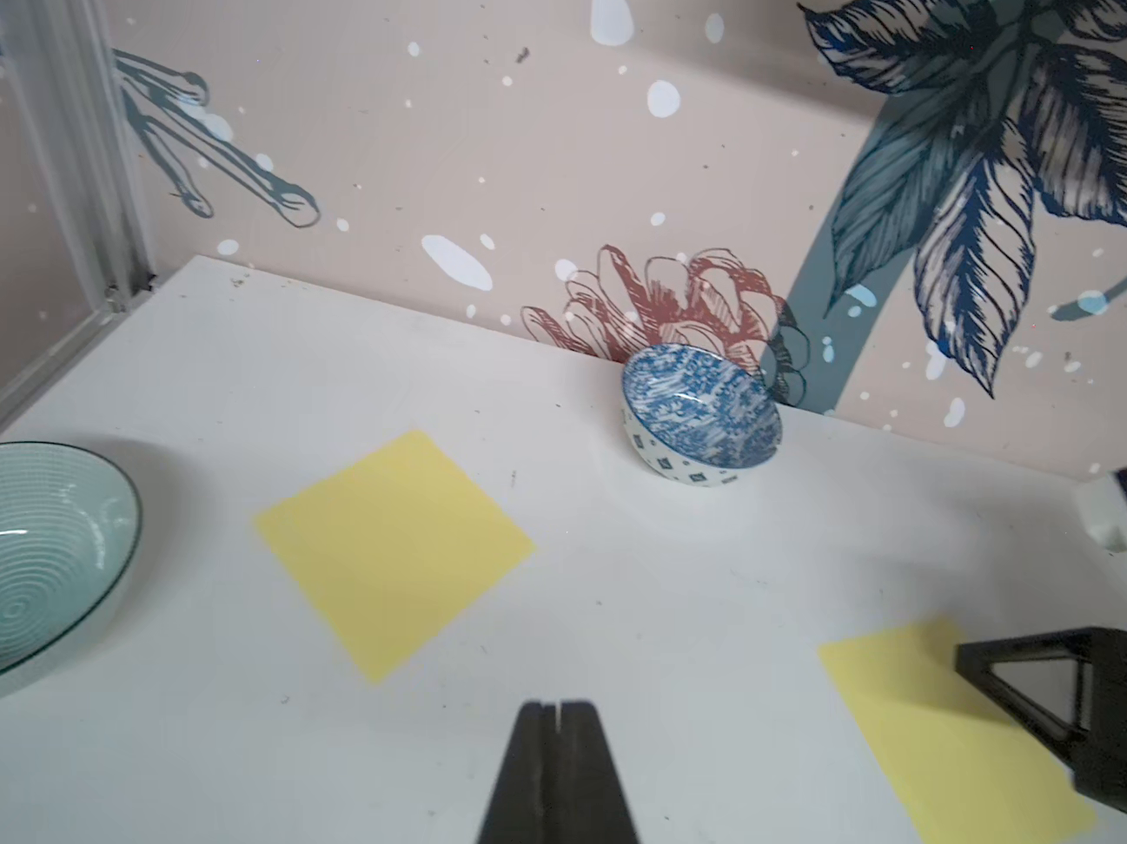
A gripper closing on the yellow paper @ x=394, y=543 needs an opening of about 11.6 cm.
